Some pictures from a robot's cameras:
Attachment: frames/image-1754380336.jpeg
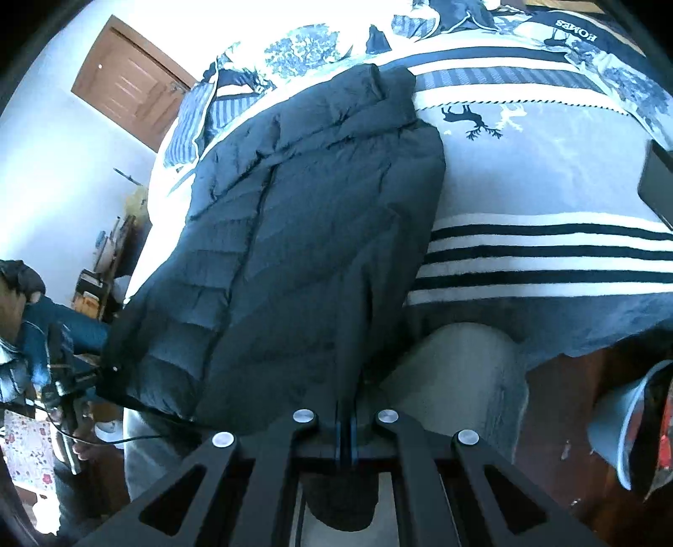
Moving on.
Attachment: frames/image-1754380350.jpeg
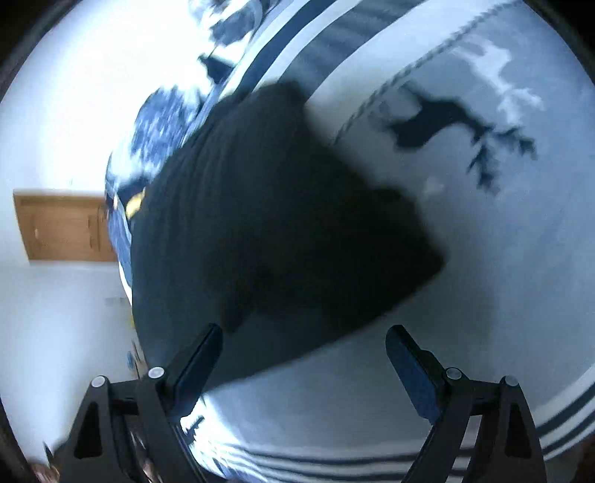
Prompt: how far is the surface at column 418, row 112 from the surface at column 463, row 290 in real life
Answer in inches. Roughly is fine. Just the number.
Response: 5

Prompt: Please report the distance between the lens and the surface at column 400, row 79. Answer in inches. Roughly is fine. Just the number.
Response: 5

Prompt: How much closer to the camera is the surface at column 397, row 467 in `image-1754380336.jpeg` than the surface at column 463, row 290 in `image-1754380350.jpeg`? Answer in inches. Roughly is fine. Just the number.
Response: 2

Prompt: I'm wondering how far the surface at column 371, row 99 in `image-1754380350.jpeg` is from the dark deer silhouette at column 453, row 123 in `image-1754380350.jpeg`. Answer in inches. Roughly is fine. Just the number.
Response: 3

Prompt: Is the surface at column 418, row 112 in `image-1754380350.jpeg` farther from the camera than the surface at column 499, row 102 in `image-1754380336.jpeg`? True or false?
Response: false

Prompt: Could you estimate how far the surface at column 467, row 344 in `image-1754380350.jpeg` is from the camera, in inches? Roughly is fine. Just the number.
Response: 4

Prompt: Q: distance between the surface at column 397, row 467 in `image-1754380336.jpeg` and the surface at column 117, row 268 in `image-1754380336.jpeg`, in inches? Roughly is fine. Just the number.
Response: 78

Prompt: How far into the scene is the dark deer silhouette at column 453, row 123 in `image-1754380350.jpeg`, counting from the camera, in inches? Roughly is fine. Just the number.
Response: 4

